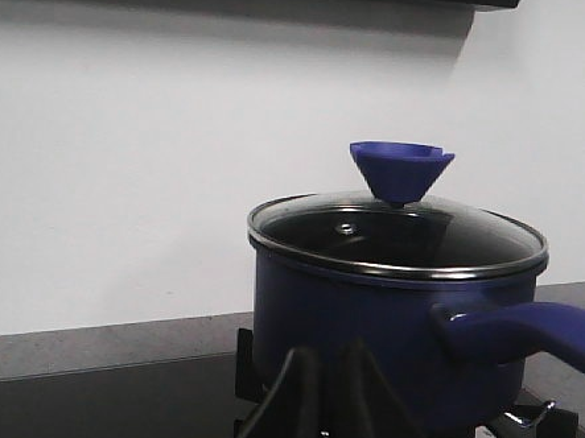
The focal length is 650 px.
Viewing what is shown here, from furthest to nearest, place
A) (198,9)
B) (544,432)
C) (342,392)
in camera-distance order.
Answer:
(198,9) > (544,432) > (342,392)

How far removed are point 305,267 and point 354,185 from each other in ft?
1.118

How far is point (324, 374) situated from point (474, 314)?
0.191 m

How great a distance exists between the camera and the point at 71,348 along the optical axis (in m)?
0.545

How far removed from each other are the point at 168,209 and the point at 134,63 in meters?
0.128

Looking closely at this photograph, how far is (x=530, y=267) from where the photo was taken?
315mm

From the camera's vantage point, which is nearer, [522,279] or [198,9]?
[522,279]

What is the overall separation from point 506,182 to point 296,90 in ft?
0.869

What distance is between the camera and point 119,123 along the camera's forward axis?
0.557m

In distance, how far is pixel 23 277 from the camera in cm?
56.2

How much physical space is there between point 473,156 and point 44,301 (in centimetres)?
44.0

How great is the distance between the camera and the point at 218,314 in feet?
2.048

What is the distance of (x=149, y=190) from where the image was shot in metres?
0.578

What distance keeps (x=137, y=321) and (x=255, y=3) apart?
0.304 metres

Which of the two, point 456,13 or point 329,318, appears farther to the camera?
point 456,13

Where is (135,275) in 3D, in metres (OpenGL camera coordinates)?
(-0.140, -0.050, -0.593)

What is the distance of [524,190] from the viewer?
0.715 meters

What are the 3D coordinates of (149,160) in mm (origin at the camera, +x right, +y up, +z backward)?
(-123, 51, -572)

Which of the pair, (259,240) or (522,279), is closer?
(522,279)

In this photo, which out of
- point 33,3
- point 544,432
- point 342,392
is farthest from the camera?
point 33,3

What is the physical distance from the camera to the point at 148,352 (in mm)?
541

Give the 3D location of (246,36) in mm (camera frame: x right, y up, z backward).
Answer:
(-41, 161, -576)

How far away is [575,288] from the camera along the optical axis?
0.739 m
